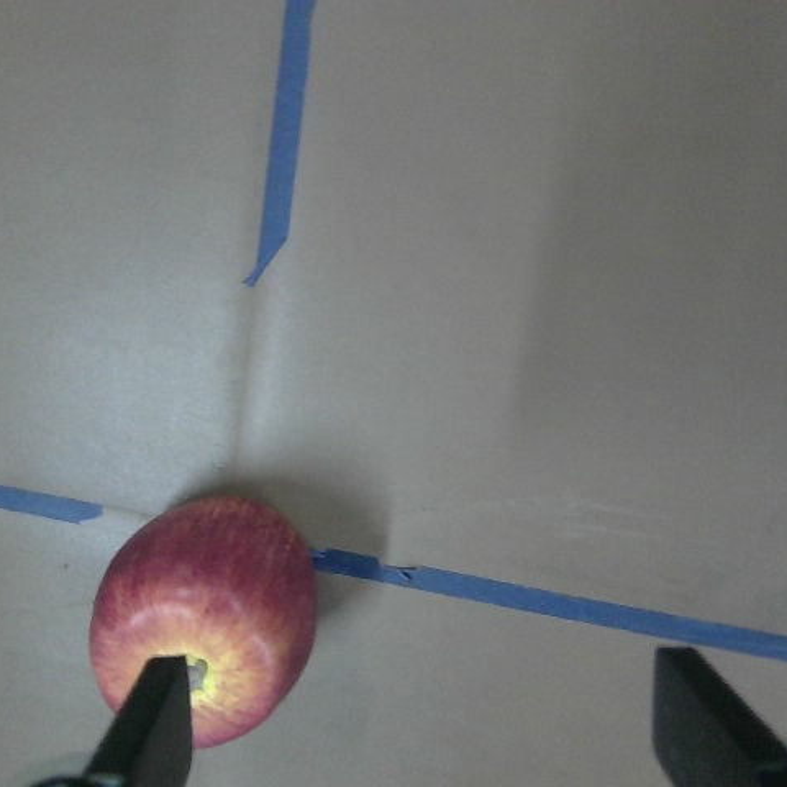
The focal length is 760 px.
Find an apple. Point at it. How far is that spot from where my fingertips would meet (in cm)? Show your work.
Where the fingertips would meet: pixel (416, 668), depth ≈ 16.0 cm
Apple: pixel (210, 586), depth ≈ 23.8 cm
Ahead = object depth - fingertip depth = 23.8 - 16.0 = 7.8 cm
Right of the fingertips ≈ -5.9 cm
Down from the fingertips ≈ 0.2 cm
Straight-line distance = sqrt(ahead^2 + right^2 + down^2) = sqrt(7.8^2 + (-5.9)^2 + 0.2^2) = 9.8 cm
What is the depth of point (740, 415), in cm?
26.0
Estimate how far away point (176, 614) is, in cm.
23.6
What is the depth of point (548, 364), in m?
0.264
